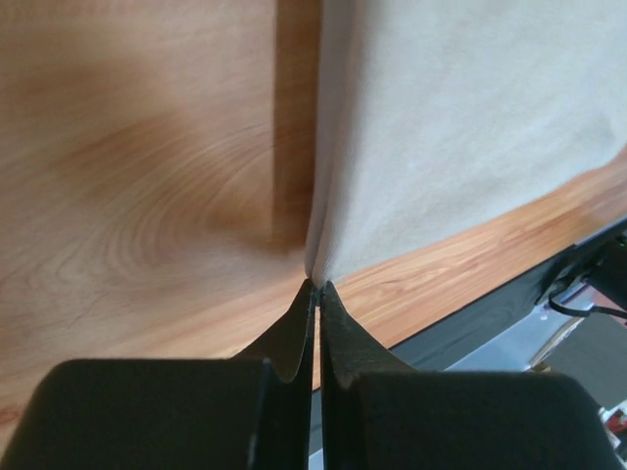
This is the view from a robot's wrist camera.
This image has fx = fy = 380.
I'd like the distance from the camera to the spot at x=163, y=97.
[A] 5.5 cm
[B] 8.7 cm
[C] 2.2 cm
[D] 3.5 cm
B
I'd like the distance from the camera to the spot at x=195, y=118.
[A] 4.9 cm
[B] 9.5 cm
B
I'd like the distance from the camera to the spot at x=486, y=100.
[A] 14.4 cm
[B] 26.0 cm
A
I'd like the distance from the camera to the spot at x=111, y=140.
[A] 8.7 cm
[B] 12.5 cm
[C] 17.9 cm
A
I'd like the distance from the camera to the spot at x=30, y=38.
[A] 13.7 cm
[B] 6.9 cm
B
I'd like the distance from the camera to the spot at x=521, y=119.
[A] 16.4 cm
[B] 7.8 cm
A
